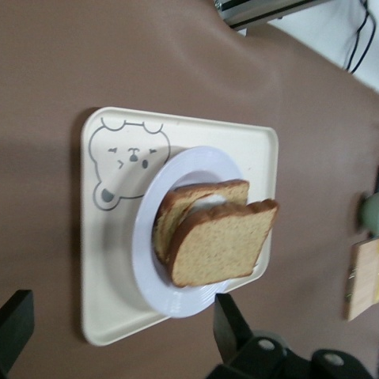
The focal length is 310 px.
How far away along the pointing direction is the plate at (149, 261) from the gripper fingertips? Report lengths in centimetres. 19.0 cm
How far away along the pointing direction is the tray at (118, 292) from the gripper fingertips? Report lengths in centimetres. 19.8 cm
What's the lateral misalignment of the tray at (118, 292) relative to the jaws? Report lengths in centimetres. Left: 2.1 cm
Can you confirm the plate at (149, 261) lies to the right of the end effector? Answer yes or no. Yes
